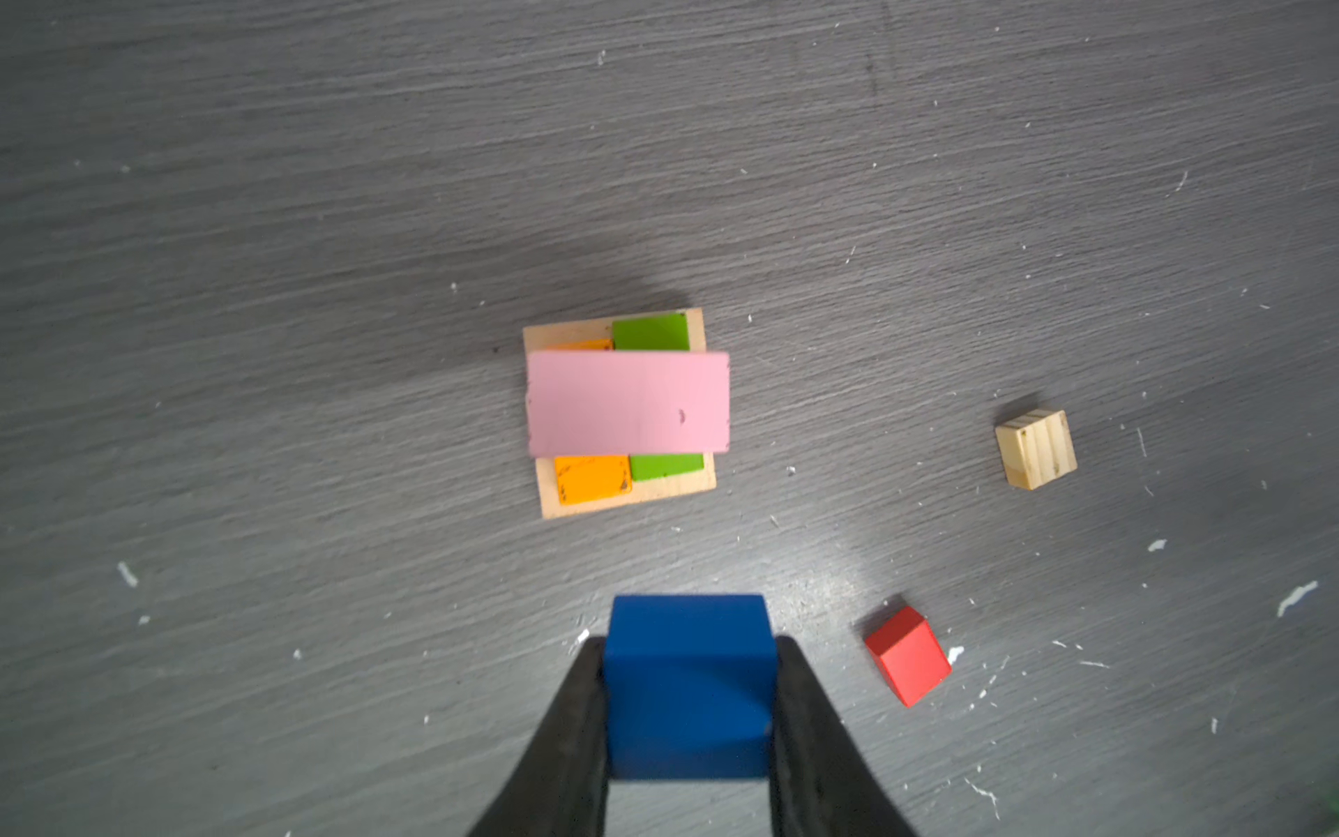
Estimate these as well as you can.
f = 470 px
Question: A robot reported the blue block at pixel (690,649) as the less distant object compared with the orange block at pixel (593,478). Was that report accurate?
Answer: yes

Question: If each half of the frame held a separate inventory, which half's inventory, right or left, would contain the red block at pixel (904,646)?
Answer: right

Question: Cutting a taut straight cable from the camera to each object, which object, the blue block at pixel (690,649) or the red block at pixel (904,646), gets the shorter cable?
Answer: the blue block

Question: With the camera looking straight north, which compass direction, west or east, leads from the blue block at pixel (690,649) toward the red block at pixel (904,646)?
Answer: east

